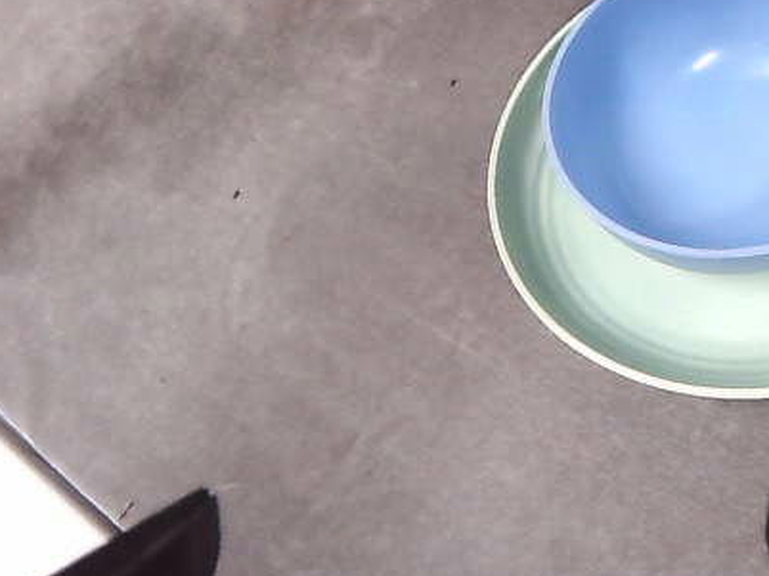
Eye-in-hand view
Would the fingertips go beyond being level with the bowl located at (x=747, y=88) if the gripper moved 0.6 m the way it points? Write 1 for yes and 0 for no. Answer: 1
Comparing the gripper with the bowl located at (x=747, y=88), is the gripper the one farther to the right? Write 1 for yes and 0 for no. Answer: 0
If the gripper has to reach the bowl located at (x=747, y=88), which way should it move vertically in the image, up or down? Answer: Up.
